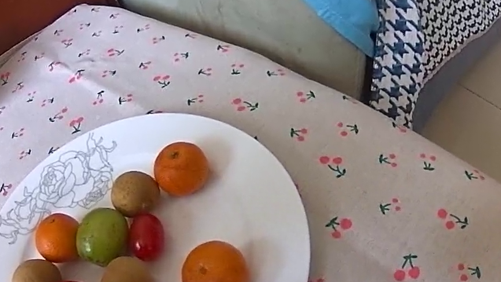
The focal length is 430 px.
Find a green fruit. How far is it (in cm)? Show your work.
Position in the image: (100, 234)
Endpoints: (102, 208), (102, 265)
Apparent size = 265 - 208 = 57 px
Real size ~ 3.1 cm
Depth = focal length * real size / apparent size = 430 * 3.1 / 57 = 23.4 cm
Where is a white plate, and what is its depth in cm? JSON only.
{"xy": [248, 205], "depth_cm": 24.1}
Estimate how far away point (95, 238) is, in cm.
22.4
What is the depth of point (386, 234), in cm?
22.8
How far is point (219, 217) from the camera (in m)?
0.24
